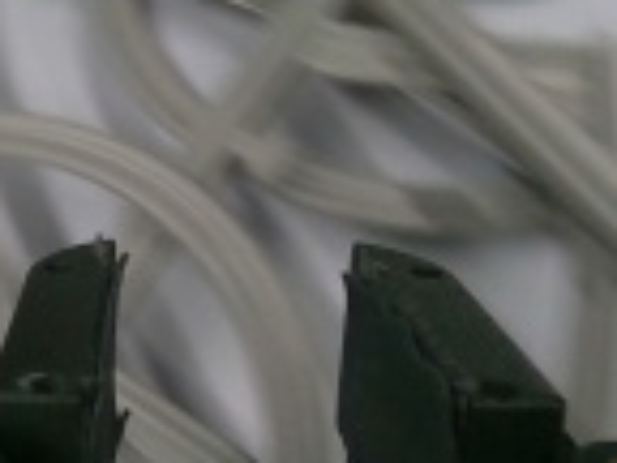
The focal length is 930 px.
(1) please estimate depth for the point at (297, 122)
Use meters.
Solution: It's 0.206 m away.
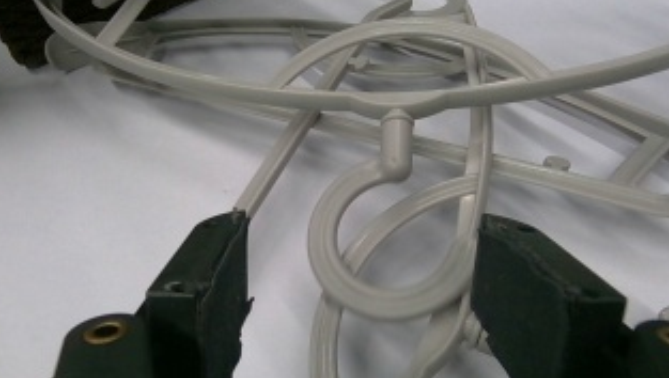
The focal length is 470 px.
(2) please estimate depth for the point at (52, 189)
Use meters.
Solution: It's 0.255 m away.
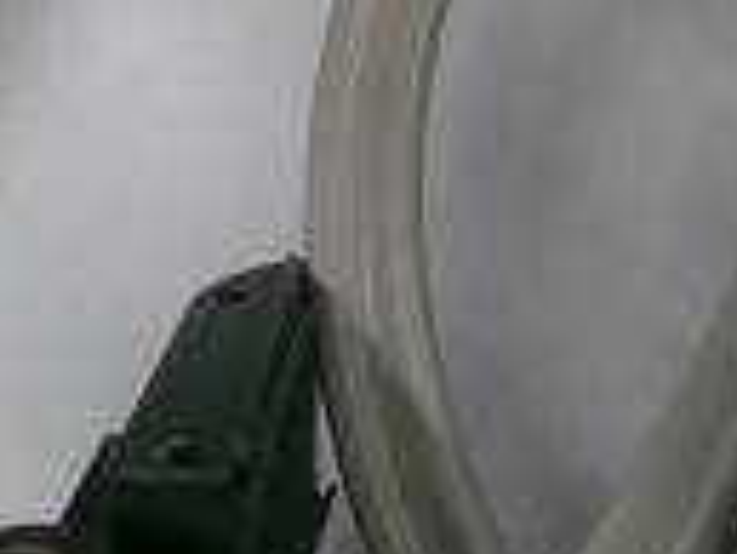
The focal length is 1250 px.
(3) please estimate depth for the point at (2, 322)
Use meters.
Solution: It's 0.126 m away.
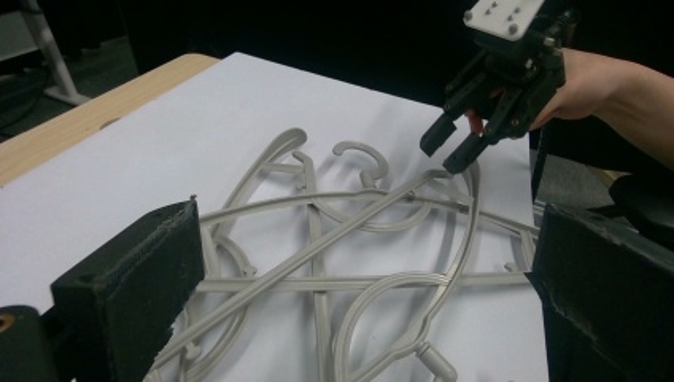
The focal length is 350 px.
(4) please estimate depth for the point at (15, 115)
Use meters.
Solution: It's 1.508 m away.
